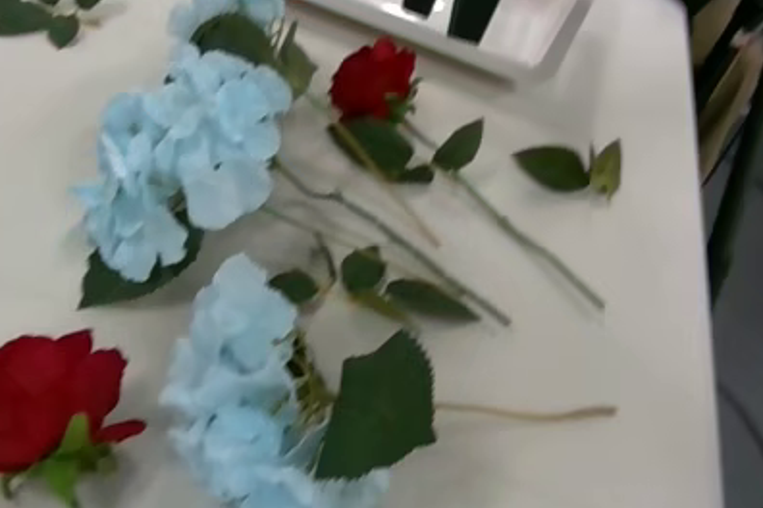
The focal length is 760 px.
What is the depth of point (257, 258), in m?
0.56
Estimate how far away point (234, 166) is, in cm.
47.5
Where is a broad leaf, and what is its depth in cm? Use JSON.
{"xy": [390, 403], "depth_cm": 36.1}
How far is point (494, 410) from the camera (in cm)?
51.2
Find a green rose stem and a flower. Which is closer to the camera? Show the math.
Green rose stem: pixel (338, 197), depth ≈ 62.1 cm
Flower: pixel (24, 403), depth ≈ 37.3 cm
Depths: 37.3 < 62.1
Answer: flower
